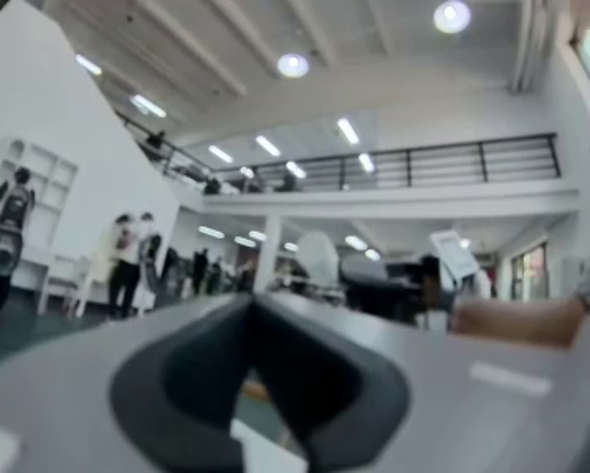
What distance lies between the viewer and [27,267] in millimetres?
2083

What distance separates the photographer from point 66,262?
2.45 metres

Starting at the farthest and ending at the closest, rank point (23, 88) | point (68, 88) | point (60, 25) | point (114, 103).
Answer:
point (114, 103) > point (60, 25) > point (68, 88) > point (23, 88)

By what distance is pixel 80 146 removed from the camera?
236.5cm

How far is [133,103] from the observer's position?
630.1 cm

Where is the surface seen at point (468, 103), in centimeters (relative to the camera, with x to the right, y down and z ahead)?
(332.2, -221.8, 383.6)

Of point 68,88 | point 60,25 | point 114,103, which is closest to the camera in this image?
point 68,88

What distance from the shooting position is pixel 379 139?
15.044 ft

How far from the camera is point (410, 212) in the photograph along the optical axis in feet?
13.00

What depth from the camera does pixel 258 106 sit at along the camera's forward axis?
6031mm

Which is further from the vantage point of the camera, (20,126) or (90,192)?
(90,192)

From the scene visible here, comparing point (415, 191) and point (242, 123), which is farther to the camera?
point (242, 123)

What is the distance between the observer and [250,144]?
26.853 feet

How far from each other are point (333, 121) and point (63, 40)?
636.8cm

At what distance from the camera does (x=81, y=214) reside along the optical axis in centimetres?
255.2

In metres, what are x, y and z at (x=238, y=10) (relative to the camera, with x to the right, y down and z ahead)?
(-1.027, -4.713, 3.785)

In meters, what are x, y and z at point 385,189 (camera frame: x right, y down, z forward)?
(1.545, -0.744, 4.148)

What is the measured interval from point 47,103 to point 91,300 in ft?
9.15

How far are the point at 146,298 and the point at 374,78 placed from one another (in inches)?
239.12

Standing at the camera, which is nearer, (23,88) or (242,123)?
(23,88)

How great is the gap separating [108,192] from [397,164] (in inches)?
187.60

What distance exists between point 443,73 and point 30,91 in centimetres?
687.5

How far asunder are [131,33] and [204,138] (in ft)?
12.03
